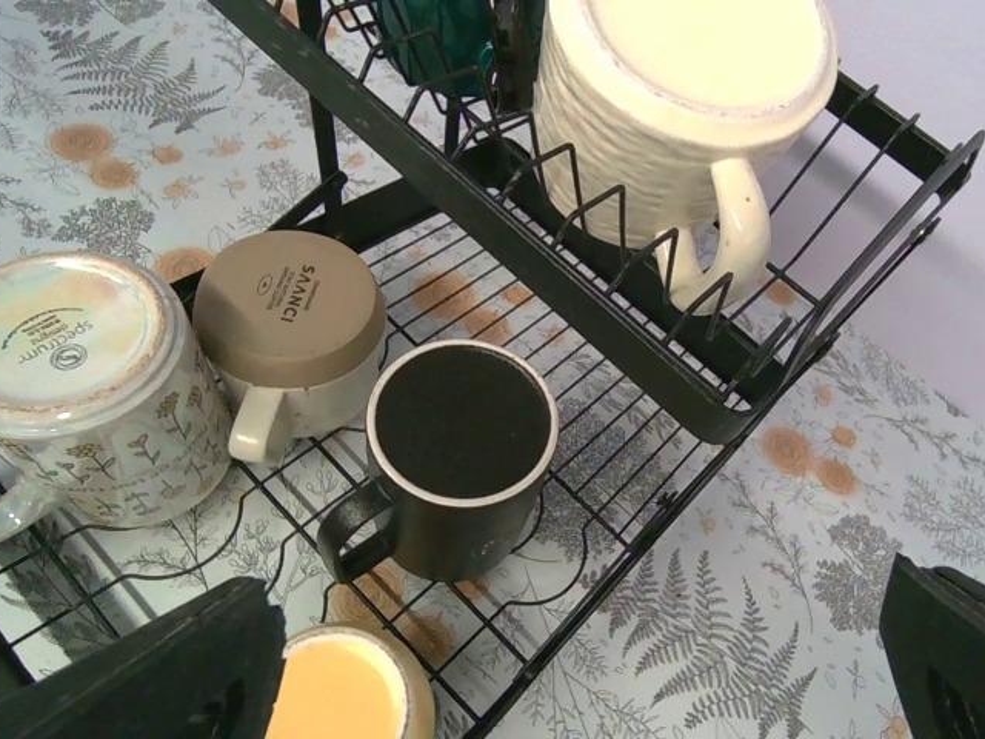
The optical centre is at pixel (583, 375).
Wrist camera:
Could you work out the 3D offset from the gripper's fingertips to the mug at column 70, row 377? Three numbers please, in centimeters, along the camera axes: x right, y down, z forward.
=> [-19.8, -3.3, 15.5]
